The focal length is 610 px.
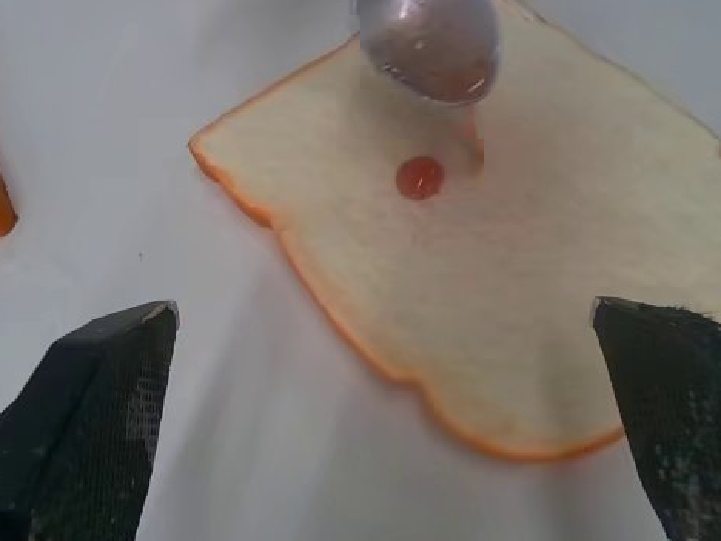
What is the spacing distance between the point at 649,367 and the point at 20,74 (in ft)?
0.768

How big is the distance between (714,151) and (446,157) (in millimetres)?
70

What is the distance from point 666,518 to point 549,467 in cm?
5.2

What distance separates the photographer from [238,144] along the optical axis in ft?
0.598

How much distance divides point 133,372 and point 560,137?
13.3 centimetres

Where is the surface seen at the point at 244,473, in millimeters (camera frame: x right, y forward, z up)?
(-28, 142, -48)

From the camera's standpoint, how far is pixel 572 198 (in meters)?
0.161

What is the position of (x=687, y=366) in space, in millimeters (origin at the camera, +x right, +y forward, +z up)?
(41, 78, -12)

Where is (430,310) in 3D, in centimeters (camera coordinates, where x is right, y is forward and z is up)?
(1.7, 15.2, -1.0)

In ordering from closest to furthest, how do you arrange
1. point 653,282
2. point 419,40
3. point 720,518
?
point 720,518, point 419,40, point 653,282

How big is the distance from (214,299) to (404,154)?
67 millimetres

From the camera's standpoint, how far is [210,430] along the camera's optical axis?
5.83 inches

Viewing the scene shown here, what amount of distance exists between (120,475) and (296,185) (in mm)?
111

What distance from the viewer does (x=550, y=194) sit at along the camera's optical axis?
16.2 cm

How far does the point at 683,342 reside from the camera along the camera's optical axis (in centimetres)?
7.9

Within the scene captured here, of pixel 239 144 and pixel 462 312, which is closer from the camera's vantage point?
pixel 462 312

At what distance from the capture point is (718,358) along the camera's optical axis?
0.073 metres

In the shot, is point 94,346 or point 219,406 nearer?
point 94,346

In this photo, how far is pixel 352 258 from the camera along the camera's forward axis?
16.2 centimetres

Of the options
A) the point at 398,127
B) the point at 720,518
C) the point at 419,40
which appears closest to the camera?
the point at 720,518

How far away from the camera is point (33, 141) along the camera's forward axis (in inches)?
8.07

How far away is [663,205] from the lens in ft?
0.512

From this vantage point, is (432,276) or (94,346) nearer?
(94,346)
